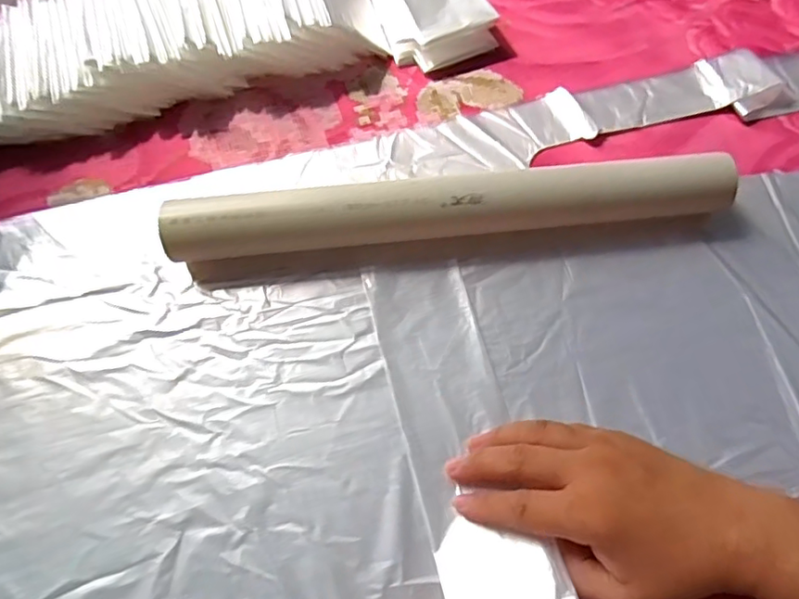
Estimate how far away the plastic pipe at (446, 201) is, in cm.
36.4
